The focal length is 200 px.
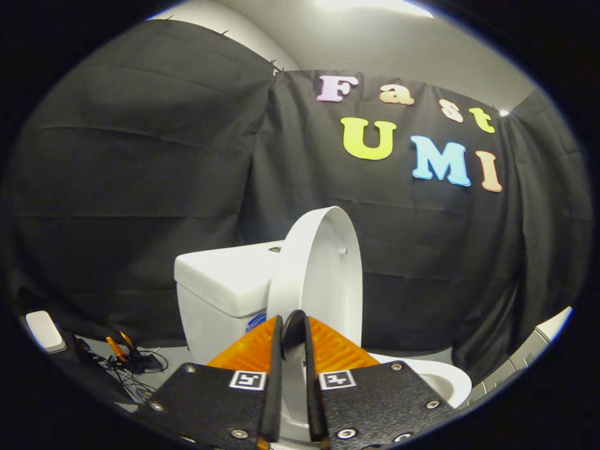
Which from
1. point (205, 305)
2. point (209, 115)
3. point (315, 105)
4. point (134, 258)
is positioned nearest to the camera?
point (205, 305)

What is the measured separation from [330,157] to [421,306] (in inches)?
39.56

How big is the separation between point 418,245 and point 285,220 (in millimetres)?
675

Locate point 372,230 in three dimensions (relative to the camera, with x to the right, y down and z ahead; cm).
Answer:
(33.9, 2.6, 92.2)

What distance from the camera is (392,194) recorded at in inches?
35.86

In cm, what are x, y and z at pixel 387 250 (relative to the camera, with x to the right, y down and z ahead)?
(41.6, 13.7, 90.0)

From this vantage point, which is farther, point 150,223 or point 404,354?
point 404,354

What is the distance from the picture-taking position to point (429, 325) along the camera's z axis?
835 millimetres

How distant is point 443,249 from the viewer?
2.744 feet

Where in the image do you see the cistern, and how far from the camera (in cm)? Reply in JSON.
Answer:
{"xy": [217, 281], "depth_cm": 18.0}

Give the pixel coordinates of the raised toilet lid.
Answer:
[323,269]

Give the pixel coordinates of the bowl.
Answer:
(442, 378)

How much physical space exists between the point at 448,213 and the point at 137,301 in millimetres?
1515

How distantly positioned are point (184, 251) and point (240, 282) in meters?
0.767

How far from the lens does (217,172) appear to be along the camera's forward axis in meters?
0.896

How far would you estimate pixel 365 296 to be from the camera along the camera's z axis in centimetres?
91.2

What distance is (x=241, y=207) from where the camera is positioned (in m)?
1.050

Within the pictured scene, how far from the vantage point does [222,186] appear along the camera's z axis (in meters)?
0.925

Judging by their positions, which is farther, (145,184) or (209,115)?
(209,115)

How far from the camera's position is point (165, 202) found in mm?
714
